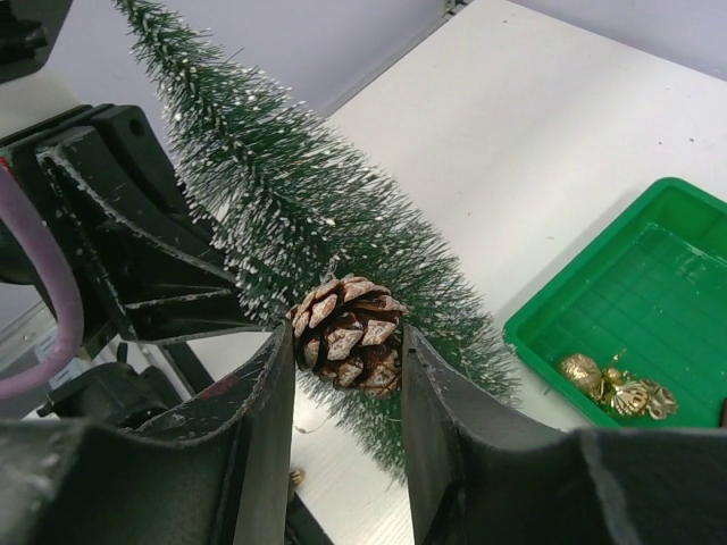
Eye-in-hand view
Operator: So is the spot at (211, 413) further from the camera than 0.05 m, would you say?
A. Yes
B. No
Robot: A
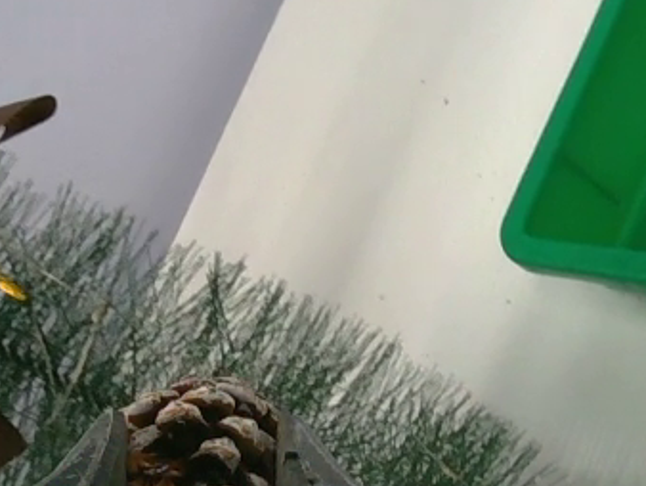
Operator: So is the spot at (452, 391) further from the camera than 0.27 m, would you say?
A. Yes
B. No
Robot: A
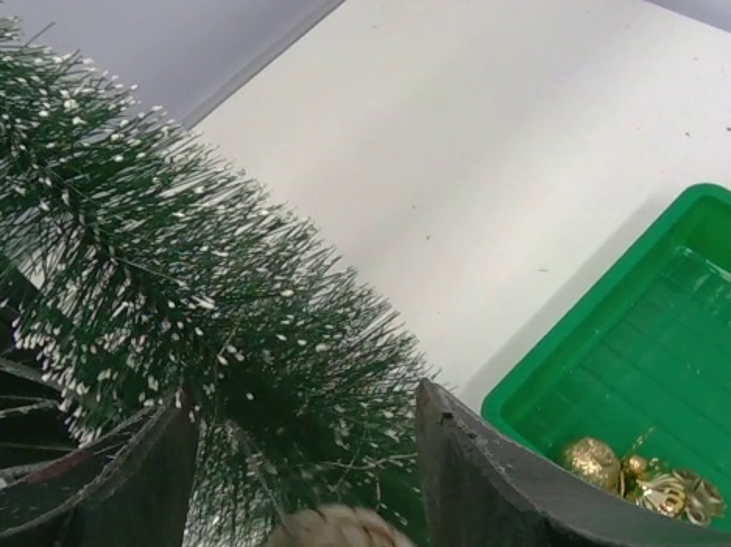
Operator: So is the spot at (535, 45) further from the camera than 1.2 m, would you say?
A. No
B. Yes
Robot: A
